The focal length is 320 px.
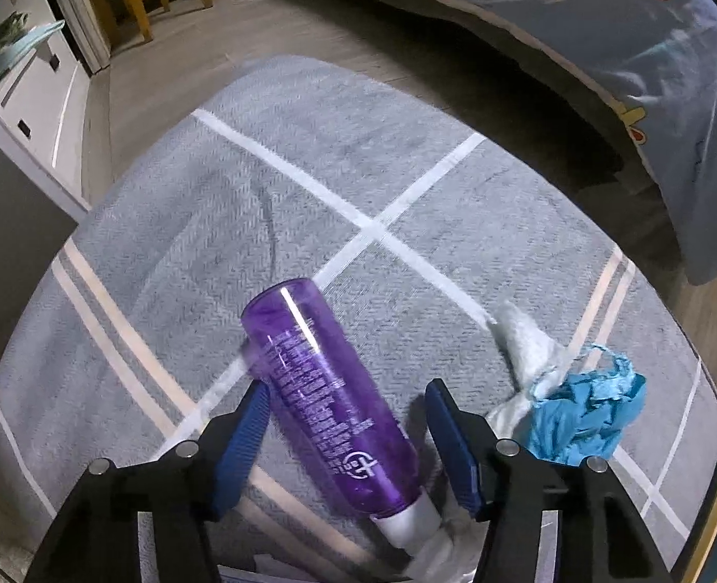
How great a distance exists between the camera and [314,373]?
98mm

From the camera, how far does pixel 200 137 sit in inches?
6.40

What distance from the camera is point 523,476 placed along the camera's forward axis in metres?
0.06

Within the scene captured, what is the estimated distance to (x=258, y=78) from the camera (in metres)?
0.18

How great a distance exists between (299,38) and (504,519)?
34.15 inches

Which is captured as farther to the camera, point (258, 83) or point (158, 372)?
point (258, 83)

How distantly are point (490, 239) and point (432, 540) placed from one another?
0.14m

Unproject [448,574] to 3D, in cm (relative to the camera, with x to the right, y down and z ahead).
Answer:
(3.8, 11.2, 8.6)

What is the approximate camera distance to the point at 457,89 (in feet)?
1.75

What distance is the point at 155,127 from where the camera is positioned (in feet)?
1.53

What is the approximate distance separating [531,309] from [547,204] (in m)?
0.07

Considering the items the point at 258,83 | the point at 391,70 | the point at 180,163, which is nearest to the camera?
the point at 180,163

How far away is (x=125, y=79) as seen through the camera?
0.54 meters

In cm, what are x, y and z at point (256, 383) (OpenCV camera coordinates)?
(-3.7, 3.3, 10.8)

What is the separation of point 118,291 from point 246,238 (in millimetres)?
74

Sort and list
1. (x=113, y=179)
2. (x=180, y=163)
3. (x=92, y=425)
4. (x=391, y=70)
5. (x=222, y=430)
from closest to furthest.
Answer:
(x=222, y=430)
(x=92, y=425)
(x=180, y=163)
(x=113, y=179)
(x=391, y=70)

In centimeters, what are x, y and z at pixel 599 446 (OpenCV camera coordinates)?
(10.1, 6.2, 9.3)

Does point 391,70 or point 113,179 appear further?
point 391,70

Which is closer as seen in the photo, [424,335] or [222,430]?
[222,430]

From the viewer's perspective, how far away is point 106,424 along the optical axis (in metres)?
0.11

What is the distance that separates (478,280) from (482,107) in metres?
0.55

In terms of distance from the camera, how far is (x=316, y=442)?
0.310 ft

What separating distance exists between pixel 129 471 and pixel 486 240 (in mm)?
171
